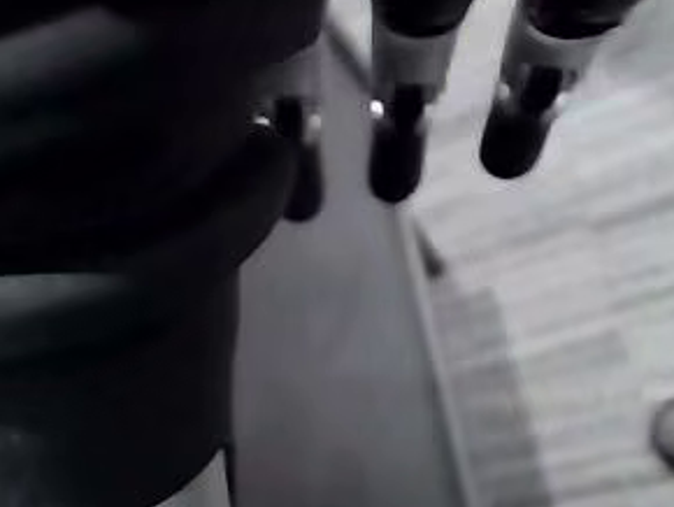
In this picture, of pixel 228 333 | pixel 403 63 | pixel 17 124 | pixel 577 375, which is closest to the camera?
pixel 17 124

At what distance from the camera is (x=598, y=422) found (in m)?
0.575

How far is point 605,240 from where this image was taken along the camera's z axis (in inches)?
23.98

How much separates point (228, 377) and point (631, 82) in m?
0.647

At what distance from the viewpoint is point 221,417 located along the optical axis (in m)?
0.072

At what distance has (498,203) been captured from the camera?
2.168 feet

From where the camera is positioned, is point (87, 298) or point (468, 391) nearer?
point (87, 298)

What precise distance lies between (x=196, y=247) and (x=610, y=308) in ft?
1.932

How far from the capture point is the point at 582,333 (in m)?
0.598

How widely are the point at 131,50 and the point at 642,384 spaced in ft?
1.948

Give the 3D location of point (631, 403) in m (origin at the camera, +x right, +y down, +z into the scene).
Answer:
(0.240, 0.122, 0.568)

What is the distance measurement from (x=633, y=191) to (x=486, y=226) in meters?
0.129

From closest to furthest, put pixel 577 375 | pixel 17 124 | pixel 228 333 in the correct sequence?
pixel 17 124, pixel 228 333, pixel 577 375

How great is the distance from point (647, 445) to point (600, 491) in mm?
53

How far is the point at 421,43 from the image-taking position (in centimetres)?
12.8

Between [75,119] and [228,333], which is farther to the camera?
[228,333]

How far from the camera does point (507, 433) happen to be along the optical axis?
0.604 meters

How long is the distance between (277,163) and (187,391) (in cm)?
2.3

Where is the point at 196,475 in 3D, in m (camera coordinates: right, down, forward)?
(-0.014, 0.022, 0.070)

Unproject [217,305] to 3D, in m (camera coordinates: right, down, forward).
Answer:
(-0.011, 0.005, 0.065)

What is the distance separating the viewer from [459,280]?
0.659 m

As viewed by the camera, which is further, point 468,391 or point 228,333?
point 468,391

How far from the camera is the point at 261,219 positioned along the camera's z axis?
66 millimetres
